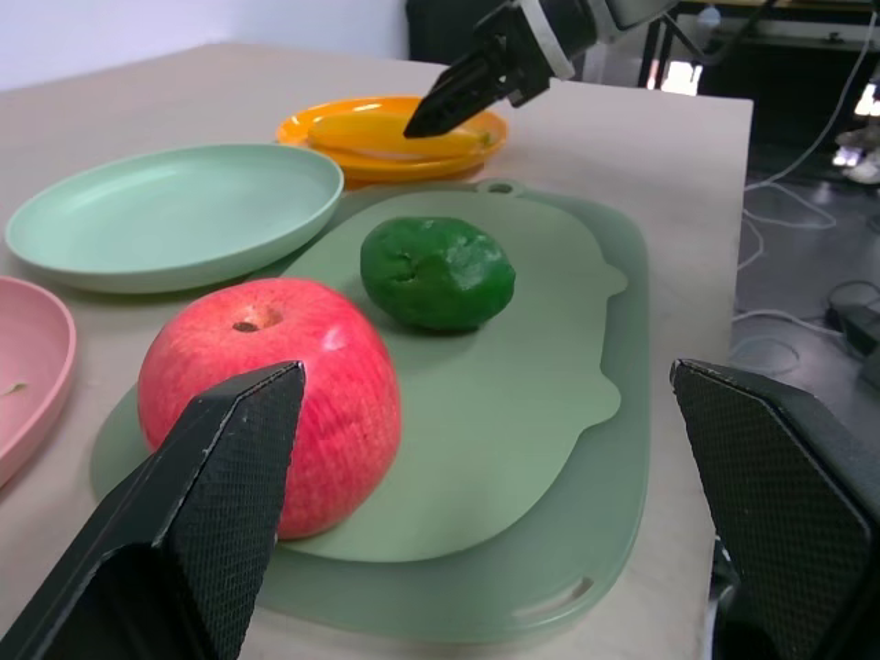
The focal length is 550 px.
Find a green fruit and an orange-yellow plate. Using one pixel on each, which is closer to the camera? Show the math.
Green fruit: pixel (437, 274), depth ~ 23.3 cm
Orange-yellow plate: pixel (359, 165), depth ~ 39.3 cm
Depths: 23.3 < 39.3
Closer: green fruit
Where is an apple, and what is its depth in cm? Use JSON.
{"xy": [257, 323], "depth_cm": 15.9}
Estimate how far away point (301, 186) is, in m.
0.379
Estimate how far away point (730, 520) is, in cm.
8.3
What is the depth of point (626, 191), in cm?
40.5
